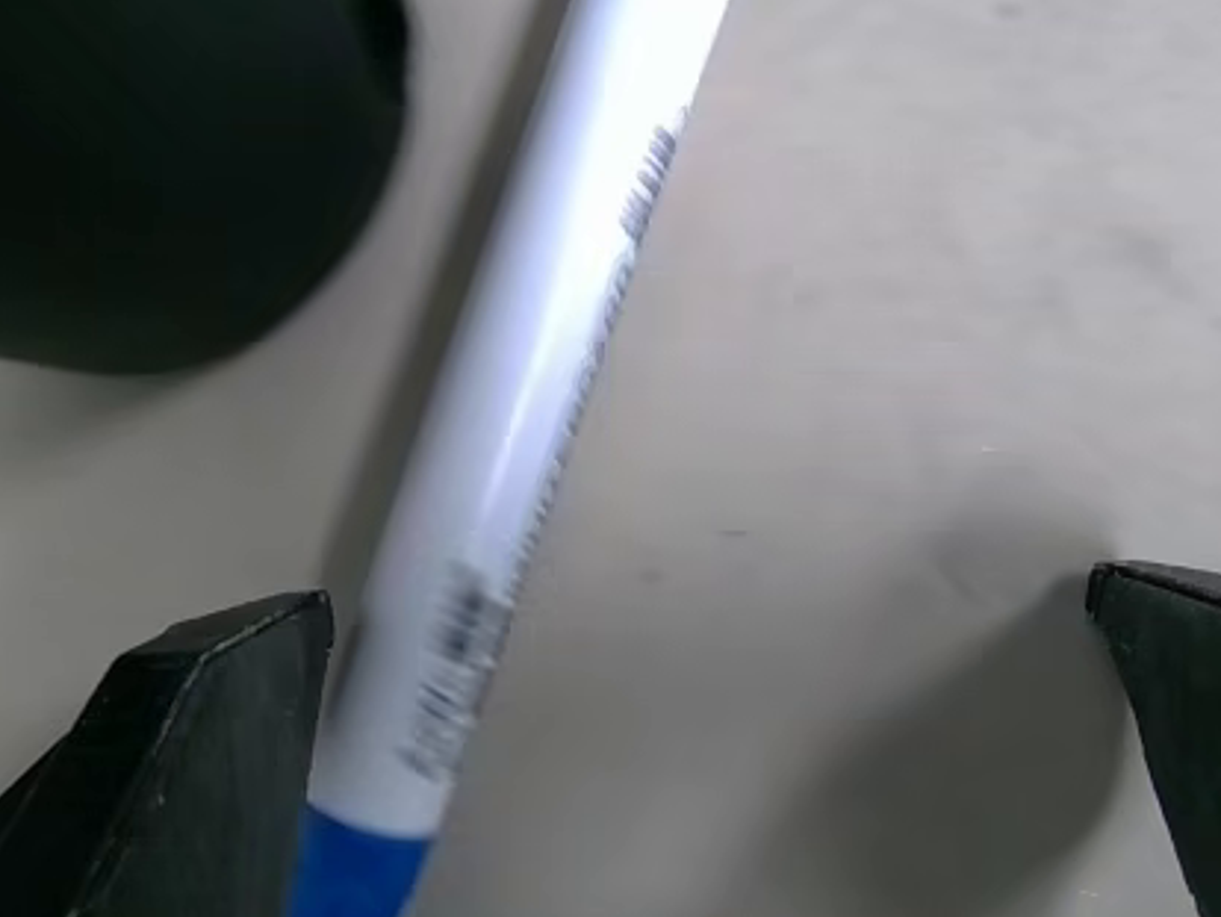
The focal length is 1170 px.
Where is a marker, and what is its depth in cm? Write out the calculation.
Location: (538, 434)
Opposite edges: (410, 451), (549, 499)
Size in the image = sqrt((549 - 410)**2 + (499 - 451)**2) = 147 px
True size ~ 1.4 cm
Depth = focal length * true size / size in the image = 1170 * 1.4 / 147 = 11.1 cm
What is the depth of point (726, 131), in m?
0.11
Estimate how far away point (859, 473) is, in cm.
10.7
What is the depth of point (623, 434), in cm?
11.0
